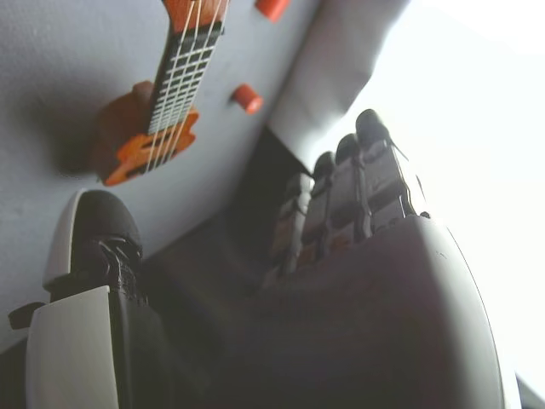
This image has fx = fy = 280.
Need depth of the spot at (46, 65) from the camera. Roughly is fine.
I'd estimate 0.21 m.
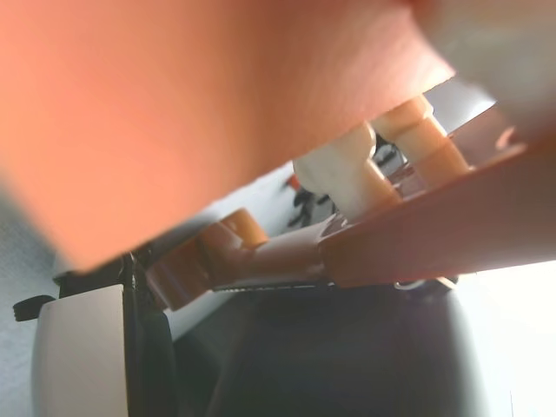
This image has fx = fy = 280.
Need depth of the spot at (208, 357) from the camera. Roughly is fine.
I'd estimate 0.61 m.
